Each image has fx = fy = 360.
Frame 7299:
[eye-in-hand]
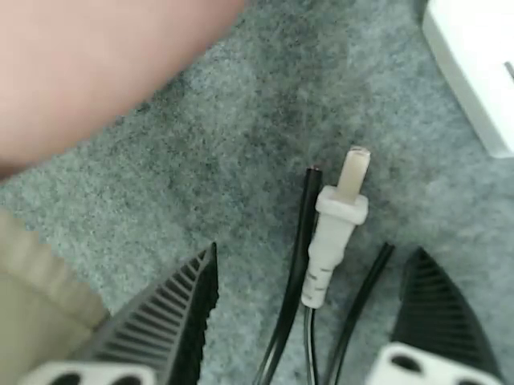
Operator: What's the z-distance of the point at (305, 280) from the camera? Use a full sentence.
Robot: The picture puts the point at (305, 280) at a depth of 12.1 cm.
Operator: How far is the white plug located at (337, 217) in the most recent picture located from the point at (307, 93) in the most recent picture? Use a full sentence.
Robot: The distance separating the white plug located at (337, 217) in the most recent picture and the point at (307, 93) in the most recent picture is roughly 4.9 cm.
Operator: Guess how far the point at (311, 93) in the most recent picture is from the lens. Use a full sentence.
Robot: The point at (311, 93) in the most recent picture lies at roughly 12.9 cm from the camera.
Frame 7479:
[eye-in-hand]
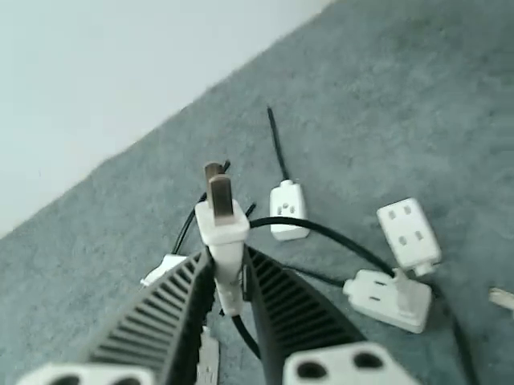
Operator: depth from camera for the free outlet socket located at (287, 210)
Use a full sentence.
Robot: The camera's distance to the free outlet socket located at (287, 210) comes out to 32.2 cm.
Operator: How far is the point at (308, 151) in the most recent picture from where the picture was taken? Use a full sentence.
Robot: The camera sees the point at (308, 151) in the most recent picture at a depth of 37.8 cm.
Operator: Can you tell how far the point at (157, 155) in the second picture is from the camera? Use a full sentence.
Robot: The z-distance from the camera to the point at (157, 155) in the second picture is 48.3 cm.
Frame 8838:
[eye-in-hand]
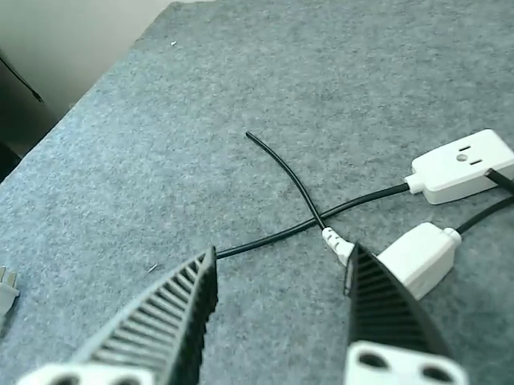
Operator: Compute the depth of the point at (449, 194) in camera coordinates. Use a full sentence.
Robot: By my estimate, the point at (449, 194) is 21.3 cm from the camera.
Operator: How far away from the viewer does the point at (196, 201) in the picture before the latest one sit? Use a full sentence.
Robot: The distance from the camera to the point at (196, 201) in the picture before the latest one is 40.3 cm.
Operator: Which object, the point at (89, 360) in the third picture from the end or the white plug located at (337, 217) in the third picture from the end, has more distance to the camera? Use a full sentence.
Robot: In terms of distance to the camera, between the point at (89, 360) in the third picture from the end and the white plug located at (337, 217) in the third picture from the end the larger belongs to the white plug located at (337, 217) in the third picture from the end.
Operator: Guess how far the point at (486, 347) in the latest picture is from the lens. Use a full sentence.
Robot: Looking through the camera, the point at (486, 347) in the latest picture is about 16.8 cm away.
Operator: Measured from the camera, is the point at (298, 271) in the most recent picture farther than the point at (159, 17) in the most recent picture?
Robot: nope
